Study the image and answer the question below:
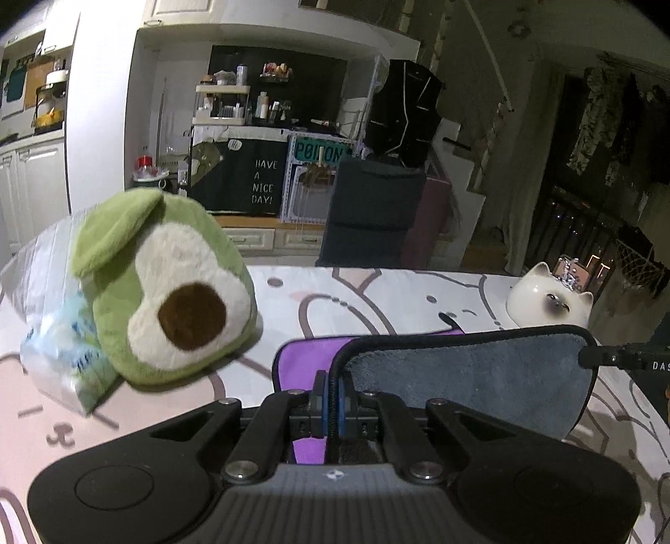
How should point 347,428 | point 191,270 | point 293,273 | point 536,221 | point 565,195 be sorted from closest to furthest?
point 347,428 < point 191,270 < point 293,273 < point 565,195 < point 536,221

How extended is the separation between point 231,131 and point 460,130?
60.82 inches

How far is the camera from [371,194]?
1.097 m

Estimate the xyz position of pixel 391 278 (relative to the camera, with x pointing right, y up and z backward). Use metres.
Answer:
(0.102, 0.048, -0.543)

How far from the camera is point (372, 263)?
4.281 ft

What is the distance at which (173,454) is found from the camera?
0.201 feet

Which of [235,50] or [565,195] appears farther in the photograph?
[565,195]

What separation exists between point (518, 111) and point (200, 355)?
322.9 centimetres

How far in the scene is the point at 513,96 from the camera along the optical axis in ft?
6.645

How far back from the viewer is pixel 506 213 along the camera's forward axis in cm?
277.2

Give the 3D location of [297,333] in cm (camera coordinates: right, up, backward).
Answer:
(-4.5, -3.4, -38.0)

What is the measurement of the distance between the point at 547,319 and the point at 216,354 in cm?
50.8

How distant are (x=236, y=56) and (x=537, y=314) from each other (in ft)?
7.254

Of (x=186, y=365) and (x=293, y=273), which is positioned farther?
(x=293, y=273)

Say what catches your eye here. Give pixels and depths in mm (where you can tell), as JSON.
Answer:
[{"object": "table", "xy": [377, 293], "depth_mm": 491}, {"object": "clear plastic pack", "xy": [49, 327]}, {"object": "avocado plush toy", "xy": [166, 285], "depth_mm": 248}, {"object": "towel", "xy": [470, 377]}]

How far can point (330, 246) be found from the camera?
1193 millimetres

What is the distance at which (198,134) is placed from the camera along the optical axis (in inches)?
60.75

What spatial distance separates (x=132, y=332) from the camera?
0.228 m
